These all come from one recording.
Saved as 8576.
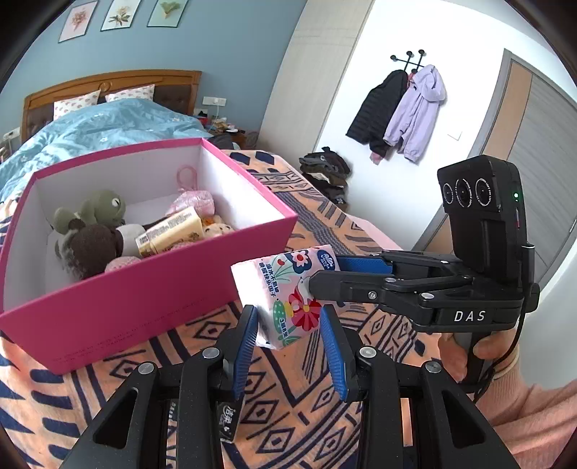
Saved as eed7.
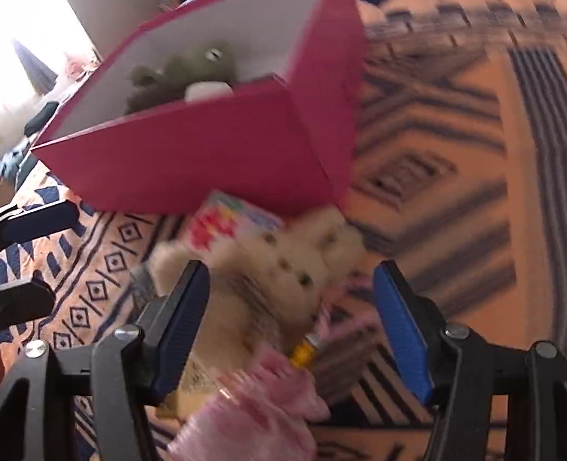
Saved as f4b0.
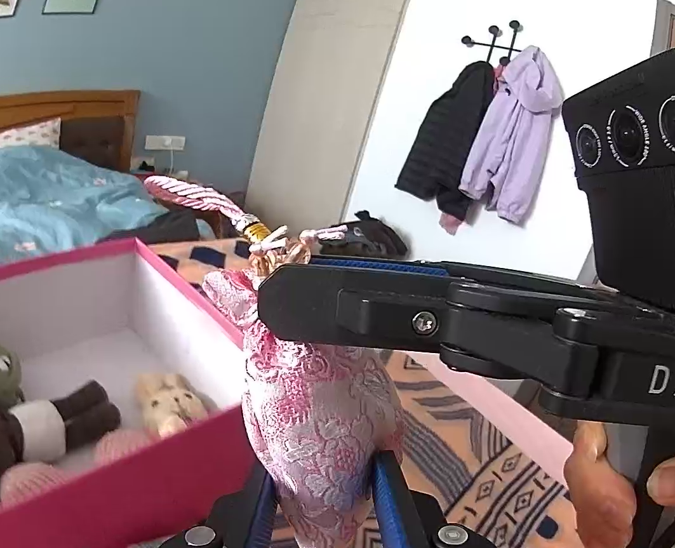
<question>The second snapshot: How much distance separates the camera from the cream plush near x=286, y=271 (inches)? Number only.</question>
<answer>6.2</answer>
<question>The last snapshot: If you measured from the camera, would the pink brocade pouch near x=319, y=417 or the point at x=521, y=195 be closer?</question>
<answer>pink brocade pouch near x=319, y=417</answer>
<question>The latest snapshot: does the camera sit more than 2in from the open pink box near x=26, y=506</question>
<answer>Yes.</answer>
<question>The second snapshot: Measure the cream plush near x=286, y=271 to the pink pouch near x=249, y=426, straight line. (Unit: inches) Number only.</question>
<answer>2.9</answer>
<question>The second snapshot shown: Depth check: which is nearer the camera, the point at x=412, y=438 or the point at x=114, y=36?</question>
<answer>point at x=412, y=438</answer>
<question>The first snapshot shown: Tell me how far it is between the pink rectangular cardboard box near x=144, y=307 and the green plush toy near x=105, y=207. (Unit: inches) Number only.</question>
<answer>6.5</answer>
